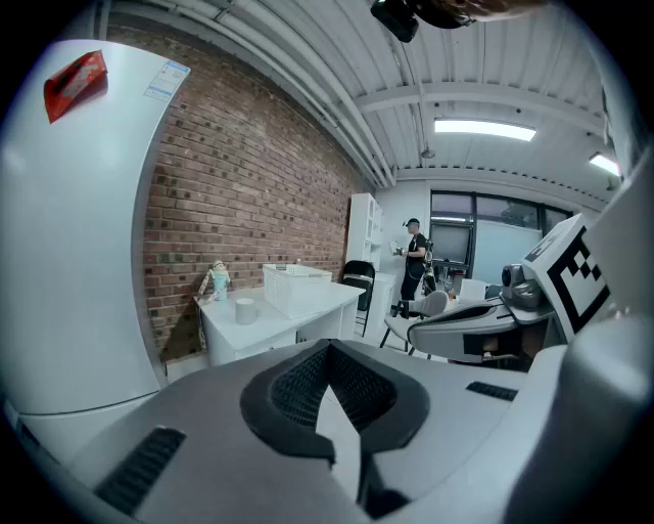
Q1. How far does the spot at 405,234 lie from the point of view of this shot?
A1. About 283 cm

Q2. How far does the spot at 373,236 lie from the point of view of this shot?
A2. About 227 cm

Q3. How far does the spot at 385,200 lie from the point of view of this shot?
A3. About 297 cm

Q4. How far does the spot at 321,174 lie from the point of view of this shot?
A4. About 157 cm

